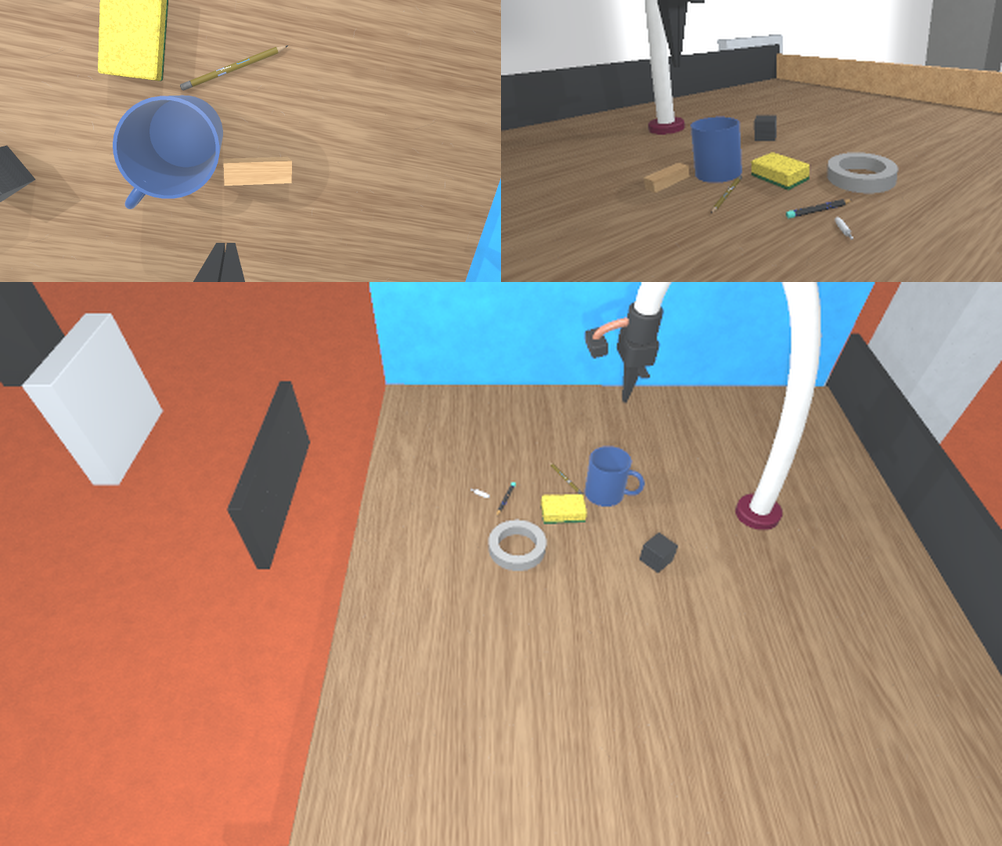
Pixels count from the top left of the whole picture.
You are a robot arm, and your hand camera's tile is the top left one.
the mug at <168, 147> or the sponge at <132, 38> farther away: the mug
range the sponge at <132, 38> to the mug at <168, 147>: 116mm
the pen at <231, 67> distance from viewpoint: 294mm
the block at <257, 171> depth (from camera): 302mm
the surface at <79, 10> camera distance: 281mm
